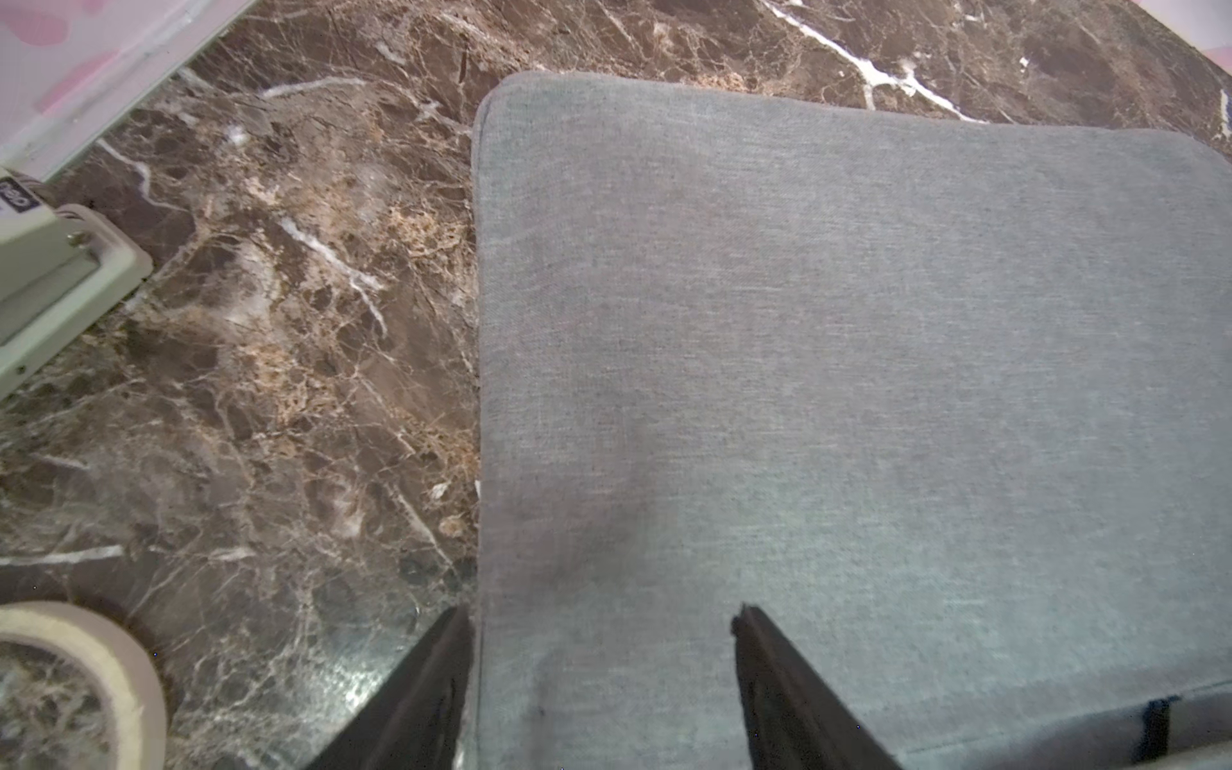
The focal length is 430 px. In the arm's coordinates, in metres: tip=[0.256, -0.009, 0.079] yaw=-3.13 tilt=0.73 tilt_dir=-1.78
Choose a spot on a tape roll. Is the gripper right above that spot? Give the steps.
Tape roll: at (126, 680)
Where the gripper would land: (566, 573)
Gap right in the image: about -0.136 m
Gap up in the image: about -0.025 m
Image right, in the arm's axes = (cos(yaw), sin(yaw)) = (cos(-3.13), sin(-3.13)) = (-1.000, -0.012)
Image up, in the arm's axes = (-sin(yaw), cos(yaw)) = (0.012, -1.000)
Move = gap right * image right + gap up * image up = -0.136 * (-1.000, -0.012) + (-0.025) * (0.012, -1.000) = (0.136, 0.027) m
New position = tip + move = (0.256, -0.009) + (0.136, 0.027) = (0.392, 0.018) m
Length of the move = sqrt(0.136^2 + 0.027^2) = 0.139 m
Lined up (within 0.02 m)? 0.139 >= 0.02, so no
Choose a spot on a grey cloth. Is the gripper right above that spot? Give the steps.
Grey cloth: at (857, 346)
Where the gripper would land: (566, 573)
Gap right in the image: about 0.112 m
Gap up in the image: about 0.080 m
Image right, in the arm's axes = (cos(yaw), sin(yaw)) = (cos(-3.13), sin(-3.13)) = (-1.000, -0.012)
Image up, in the arm's axes = (-sin(yaw), cos(yaw)) = (0.012, -1.000)
Move = gap right * image right + gap up * image up = 0.112 * (-1.000, -0.012) + 0.080 * (0.012, -1.000) = (-0.111, -0.081) m
New position = tip + move = (0.256, -0.009) + (-0.111, -0.081) = (0.145, -0.090) m
Length of the move = sqrt((-0.111)^2 + (-0.081)^2) = 0.137 m
Lined up (within 0.02 m)? 0.137 >= 0.02, so no
